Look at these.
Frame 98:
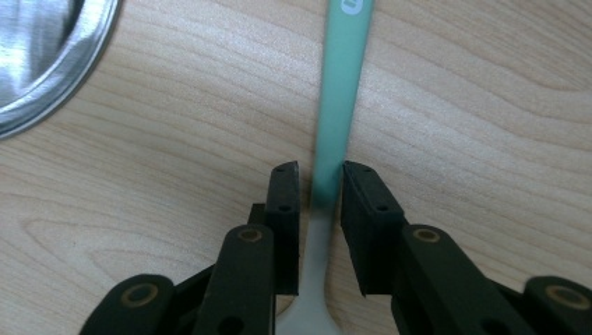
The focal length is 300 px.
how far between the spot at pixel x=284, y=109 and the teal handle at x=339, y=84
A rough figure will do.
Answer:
approx 2 centimetres
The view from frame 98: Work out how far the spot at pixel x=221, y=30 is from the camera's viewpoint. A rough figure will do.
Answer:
Depth: 11 centimetres.
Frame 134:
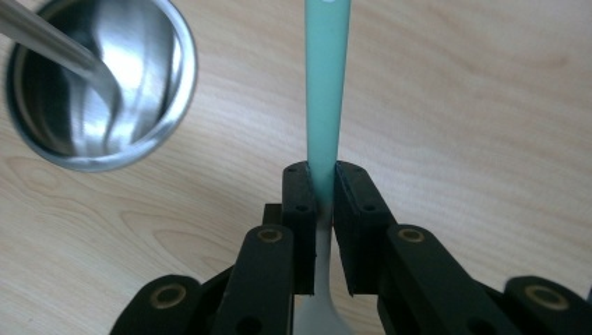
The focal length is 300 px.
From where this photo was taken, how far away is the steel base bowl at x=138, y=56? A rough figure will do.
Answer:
Roughly 22 centimetres from the viewpoint.
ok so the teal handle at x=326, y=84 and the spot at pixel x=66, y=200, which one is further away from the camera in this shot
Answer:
Probably the spot at pixel x=66, y=200.
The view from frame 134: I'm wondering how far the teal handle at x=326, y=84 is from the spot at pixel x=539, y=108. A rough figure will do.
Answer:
Close to 19 centimetres.
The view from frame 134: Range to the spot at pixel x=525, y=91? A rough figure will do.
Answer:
Estimated at 20 centimetres.
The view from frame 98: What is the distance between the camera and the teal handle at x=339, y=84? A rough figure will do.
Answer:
It's about 10 centimetres away.
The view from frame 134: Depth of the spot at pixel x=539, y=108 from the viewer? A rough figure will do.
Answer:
The spot at pixel x=539, y=108 sits about 20 centimetres away.
